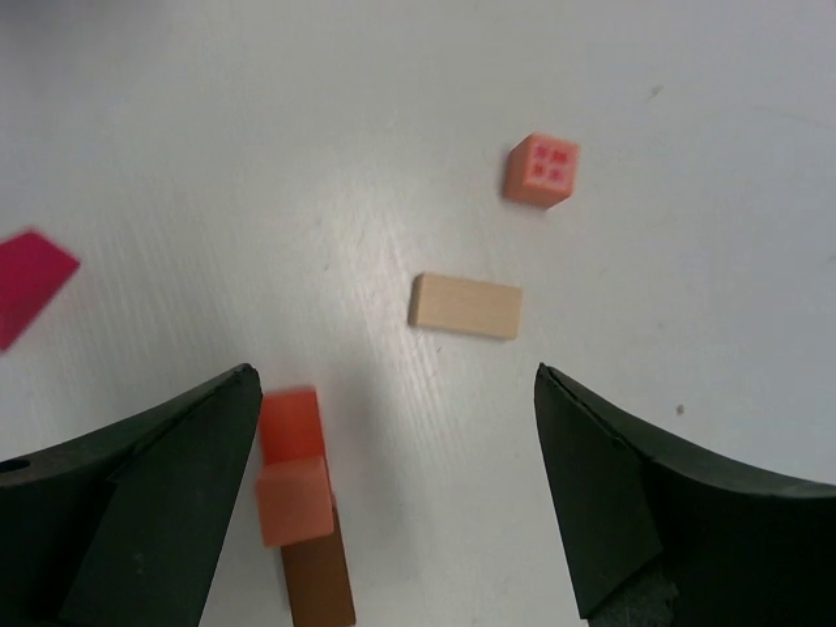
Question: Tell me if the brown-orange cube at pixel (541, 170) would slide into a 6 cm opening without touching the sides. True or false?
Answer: true

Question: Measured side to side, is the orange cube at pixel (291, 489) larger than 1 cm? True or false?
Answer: true

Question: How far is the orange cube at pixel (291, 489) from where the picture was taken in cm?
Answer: ~21.8 cm

